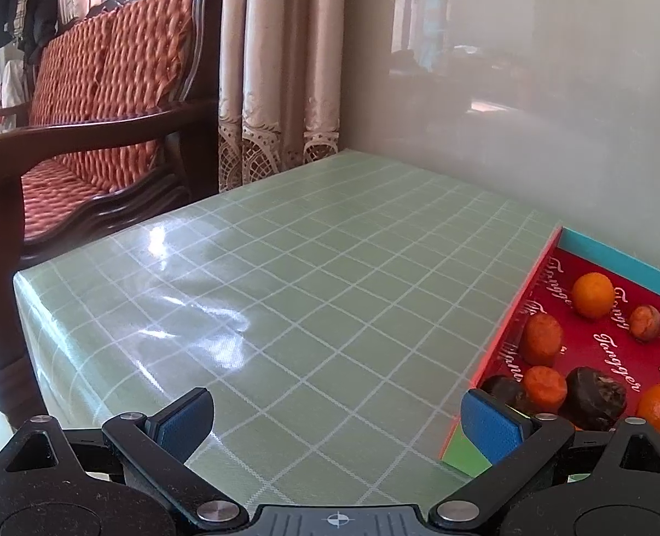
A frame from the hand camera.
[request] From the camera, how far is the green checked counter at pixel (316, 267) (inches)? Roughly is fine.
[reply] It's about 13 inches away.
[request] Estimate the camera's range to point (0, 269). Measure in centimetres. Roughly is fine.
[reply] Close to 49 centimetres.
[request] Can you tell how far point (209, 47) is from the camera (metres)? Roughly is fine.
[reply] Approximately 0.68 metres.
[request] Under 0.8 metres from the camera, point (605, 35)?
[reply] Yes
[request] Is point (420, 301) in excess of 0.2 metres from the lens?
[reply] Yes
